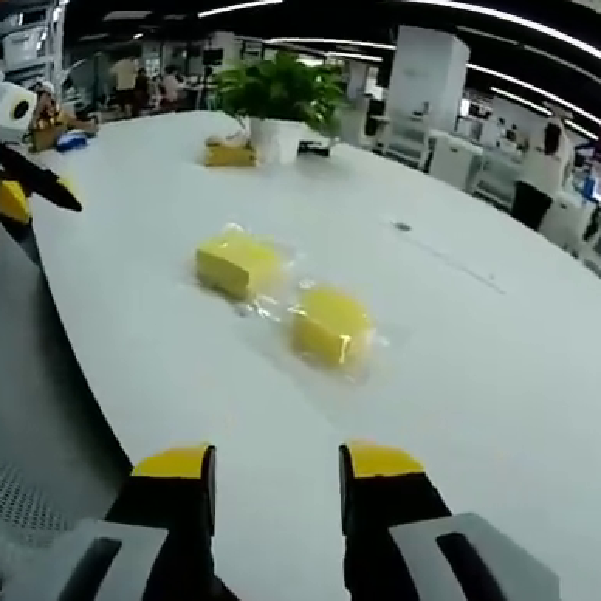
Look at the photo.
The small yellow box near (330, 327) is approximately 8 centimeters in width.
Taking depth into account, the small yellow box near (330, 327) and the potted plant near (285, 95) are 66 centimeters apart.
